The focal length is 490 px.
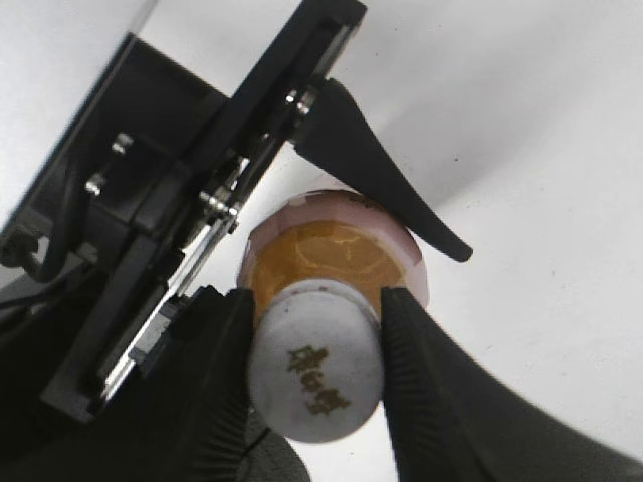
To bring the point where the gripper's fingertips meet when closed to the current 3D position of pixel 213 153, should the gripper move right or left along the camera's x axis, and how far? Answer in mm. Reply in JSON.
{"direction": "left", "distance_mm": 27}

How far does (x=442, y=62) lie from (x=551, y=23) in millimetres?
62

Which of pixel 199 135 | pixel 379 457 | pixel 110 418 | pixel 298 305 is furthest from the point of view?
pixel 379 457

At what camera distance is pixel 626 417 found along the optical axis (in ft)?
1.026

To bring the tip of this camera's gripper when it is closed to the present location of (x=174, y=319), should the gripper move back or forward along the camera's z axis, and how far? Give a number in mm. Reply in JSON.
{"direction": "forward", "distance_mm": 27}

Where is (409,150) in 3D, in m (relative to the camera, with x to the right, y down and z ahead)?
(0.052, -0.044, 0.300)

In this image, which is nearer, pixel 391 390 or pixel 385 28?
pixel 391 390

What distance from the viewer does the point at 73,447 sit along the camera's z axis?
6.2cm

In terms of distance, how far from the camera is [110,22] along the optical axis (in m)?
0.071

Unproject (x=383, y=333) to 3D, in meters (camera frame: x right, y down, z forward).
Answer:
(0.013, 0.024, 0.107)

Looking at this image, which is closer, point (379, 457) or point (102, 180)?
point (102, 180)

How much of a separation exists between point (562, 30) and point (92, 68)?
278 millimetres

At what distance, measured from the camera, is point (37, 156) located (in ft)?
0.238

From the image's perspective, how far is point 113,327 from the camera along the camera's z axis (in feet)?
0.462

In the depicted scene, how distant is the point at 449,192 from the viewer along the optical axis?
0.990 feet

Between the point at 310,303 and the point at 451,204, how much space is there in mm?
218

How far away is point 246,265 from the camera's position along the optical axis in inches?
5.70

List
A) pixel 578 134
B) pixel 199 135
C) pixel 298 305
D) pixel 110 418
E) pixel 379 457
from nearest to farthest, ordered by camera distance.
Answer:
pixel 110 418, pixel 298 305, pixel 199 135, pixel 578 134, pixel 379 457

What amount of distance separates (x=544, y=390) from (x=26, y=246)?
30.0 centimetres

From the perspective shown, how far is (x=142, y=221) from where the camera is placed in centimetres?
11.5

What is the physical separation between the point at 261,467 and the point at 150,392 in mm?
304

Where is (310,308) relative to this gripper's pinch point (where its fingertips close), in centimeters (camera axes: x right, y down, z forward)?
(-0.2, -0.8, -2.0)

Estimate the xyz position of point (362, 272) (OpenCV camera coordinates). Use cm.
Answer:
(1.0, 1.3, 13.2)

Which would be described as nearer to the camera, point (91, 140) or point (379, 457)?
point (91, 140)

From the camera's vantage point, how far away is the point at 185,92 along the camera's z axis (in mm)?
127

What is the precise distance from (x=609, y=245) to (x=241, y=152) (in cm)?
25.0

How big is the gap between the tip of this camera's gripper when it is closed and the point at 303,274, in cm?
1.5
